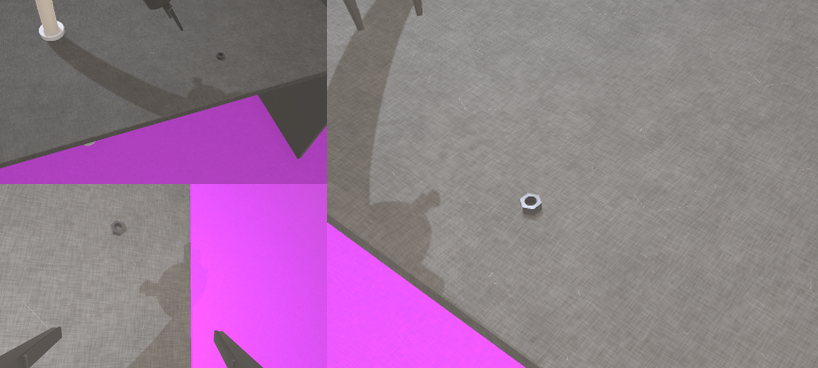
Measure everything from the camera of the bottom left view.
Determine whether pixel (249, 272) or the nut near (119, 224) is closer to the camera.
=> Comparing pixel (249, 272) and the nut near (119, 224), the smaller distance from the camera belongs to the nut near (119, 224).
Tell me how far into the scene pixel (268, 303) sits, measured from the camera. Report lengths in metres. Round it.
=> Looking through the camera, pixel (268, 303) is about 1.50 m away.
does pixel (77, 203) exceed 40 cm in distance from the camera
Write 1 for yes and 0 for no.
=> 0
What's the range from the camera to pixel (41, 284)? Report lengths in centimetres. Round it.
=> The distance between the lens and pixel (41, 284) is 27 cm.
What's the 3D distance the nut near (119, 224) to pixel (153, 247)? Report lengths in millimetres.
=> The real-world distance between the nut near (119, 224) and pixel (153, 247) is approximately 85 mm.
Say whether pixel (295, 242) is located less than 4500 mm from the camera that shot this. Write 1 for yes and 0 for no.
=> 1
